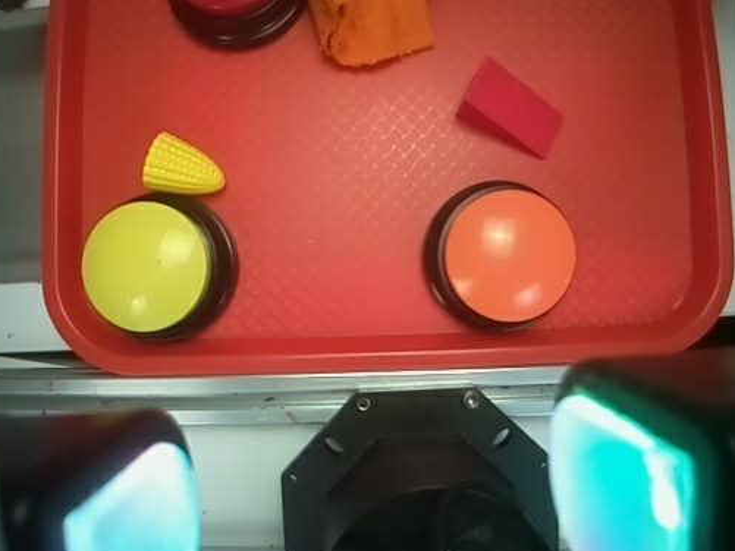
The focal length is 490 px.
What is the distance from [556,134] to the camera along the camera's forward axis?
0.285 m

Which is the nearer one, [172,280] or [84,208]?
[172,280]

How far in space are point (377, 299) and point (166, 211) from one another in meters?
0.125

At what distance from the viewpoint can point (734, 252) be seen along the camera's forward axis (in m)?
0.271

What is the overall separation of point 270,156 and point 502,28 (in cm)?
16.2

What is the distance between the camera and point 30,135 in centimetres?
29.0

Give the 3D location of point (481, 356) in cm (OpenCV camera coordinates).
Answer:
(6.4, 4.6, 27.1)

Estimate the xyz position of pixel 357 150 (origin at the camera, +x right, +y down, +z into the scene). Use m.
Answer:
(-0.006, -0.075, 0.287)

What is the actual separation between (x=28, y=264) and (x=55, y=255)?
0.121 ft

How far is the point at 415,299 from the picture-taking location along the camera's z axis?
0.933ft

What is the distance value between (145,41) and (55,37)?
0.175ft

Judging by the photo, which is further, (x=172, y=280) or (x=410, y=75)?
(x=410, y=75)

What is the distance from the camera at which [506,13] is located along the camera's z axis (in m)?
0.287

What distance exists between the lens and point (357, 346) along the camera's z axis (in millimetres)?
278

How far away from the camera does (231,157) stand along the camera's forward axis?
287 mm

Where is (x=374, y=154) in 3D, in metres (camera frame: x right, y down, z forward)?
(0.004, -0.072, 0.286)

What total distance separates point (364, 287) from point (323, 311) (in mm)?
28

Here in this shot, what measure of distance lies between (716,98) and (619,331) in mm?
153

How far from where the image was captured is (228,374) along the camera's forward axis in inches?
10.75

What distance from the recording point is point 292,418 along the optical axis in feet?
0.922

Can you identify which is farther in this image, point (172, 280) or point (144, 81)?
point (144, 81)
